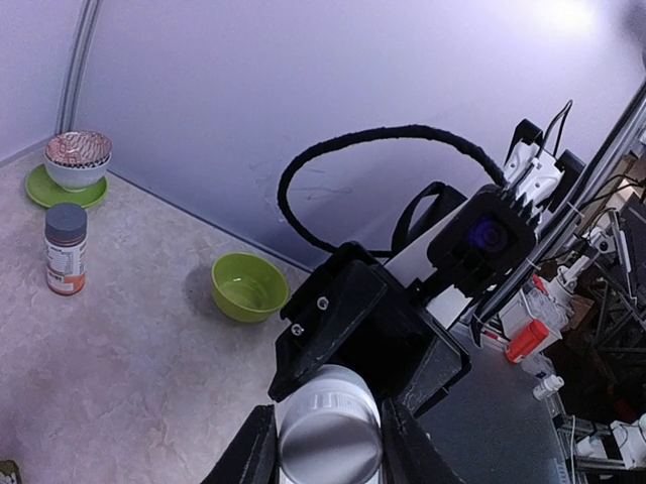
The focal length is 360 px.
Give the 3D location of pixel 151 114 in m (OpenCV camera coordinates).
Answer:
(-0.336, -0.250, 0.611)

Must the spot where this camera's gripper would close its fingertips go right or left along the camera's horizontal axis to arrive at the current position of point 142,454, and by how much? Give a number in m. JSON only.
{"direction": "left", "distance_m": 0.181}

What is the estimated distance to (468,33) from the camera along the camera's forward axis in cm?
48.8

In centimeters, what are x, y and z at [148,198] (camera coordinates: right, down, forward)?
(-31.7, -8.1, 59.1)

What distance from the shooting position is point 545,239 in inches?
24.69

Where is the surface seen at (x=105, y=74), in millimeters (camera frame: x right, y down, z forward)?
(-443, -342, 573)

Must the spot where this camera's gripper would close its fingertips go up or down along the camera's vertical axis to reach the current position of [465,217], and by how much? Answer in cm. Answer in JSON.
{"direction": "up", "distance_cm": 6.2}

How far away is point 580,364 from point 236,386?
10.527ft

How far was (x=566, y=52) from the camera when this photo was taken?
470 millimetres

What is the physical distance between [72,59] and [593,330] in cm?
430.6

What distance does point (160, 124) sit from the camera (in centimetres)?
62.0

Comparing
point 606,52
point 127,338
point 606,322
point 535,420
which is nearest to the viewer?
point 127,338

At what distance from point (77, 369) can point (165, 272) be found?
202 millimetres

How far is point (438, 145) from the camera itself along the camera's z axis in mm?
588

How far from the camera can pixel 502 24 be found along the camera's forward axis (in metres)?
0.469

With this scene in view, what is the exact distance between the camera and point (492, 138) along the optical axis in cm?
57.1

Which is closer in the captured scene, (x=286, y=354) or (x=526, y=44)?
(x=286, y=354)

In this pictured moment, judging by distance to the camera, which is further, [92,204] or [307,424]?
[92,204]

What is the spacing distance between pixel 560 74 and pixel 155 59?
0.743 meters

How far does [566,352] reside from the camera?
2.485 meters

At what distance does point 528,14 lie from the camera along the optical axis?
451mm

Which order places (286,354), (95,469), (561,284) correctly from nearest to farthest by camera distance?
(286,354) → (95,469) → (561,284)

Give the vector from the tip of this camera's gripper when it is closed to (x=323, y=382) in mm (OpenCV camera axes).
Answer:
(-1, -7, 11)

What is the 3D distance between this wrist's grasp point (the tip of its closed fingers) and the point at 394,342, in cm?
8.5

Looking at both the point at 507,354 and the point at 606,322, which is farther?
the point at 606,322

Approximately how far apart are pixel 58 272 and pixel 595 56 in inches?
35.57

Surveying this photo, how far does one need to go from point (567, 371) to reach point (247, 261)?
2.911 meters
